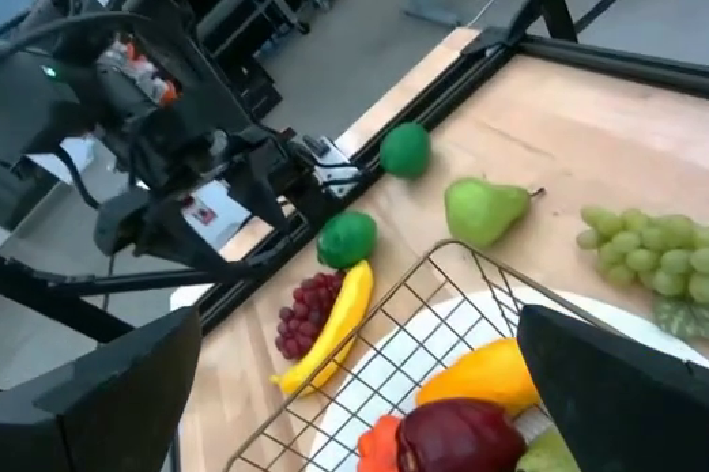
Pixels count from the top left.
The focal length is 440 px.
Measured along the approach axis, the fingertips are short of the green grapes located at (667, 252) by 20.0cm.
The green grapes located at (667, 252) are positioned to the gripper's right.
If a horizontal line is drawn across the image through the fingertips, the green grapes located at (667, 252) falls above it.
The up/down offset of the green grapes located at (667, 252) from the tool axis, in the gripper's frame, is 5.9cm down.
